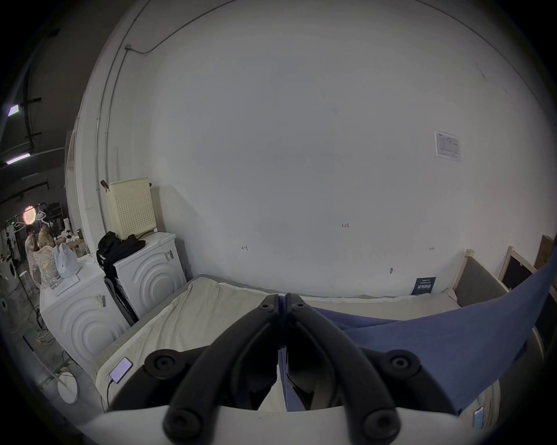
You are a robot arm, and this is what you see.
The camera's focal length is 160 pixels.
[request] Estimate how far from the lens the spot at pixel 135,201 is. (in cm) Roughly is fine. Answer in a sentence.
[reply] The range from the camera to the spot at pixel 135,201 is 98 centimeters.
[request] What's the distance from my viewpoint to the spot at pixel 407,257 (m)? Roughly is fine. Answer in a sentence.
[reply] The estimated depth of the spot at pixel 407,257 from the camera is 0.80 meters.
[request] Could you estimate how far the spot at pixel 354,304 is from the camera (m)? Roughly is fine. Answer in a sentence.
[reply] The camera is separated from the spot at pixel 354,304 by 0.84 meters.
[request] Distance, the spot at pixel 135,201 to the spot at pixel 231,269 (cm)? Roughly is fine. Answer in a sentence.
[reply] The distance separating the spot at pixel 135,201 and the spot at pixel 231,269 is roughly 96 centimeters.
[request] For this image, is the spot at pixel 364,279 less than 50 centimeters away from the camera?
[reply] no
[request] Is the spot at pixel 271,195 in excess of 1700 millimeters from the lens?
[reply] no
